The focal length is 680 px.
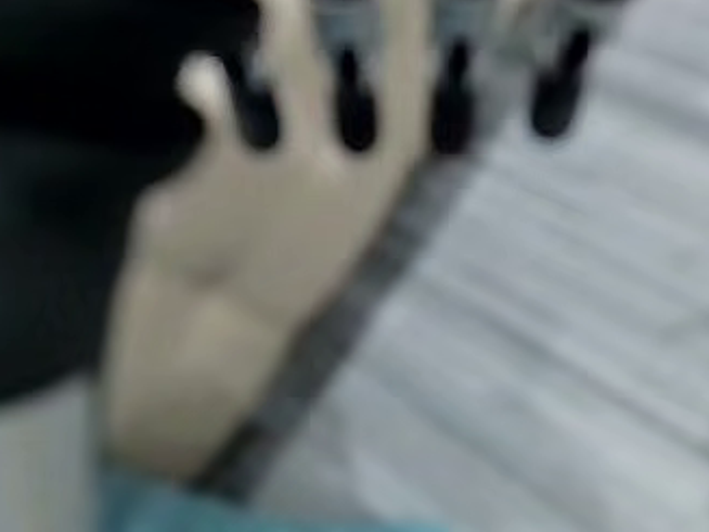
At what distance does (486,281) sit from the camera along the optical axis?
650 millimetres

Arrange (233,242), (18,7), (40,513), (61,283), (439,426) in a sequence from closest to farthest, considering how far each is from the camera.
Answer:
(18,7) → (61,283) → (40,513) → (233,242) → (439,426)

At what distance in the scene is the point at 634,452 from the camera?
1.844 ft

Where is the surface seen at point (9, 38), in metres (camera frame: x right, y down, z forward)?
(-0.030, -0.020, 0.064)

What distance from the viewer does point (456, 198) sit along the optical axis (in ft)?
2.26

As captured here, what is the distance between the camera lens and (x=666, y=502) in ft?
1.78

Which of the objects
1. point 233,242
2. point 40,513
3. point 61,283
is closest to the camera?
point 61,283

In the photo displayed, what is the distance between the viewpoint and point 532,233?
2.144 ft

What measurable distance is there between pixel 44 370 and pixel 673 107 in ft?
2.25

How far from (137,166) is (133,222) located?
0.041 feet

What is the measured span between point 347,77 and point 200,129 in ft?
0.24

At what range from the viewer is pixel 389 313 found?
0.67 meters

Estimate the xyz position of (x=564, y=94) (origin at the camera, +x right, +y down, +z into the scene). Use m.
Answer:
(0.043, -0.035, 0.137)

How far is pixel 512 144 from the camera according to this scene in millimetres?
691

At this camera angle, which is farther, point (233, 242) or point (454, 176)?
point (454, 176)

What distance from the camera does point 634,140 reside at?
65.7 cm

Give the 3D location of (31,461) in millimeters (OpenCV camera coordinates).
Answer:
(-47, 29, 106)

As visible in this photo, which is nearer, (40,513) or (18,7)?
(18,7)

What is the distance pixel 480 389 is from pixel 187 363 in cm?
25.6

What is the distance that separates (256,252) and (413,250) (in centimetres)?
18.9

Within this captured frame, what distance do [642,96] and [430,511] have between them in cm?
45.2

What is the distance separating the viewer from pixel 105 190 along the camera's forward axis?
0.261 feet

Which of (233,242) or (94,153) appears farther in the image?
(233,242)
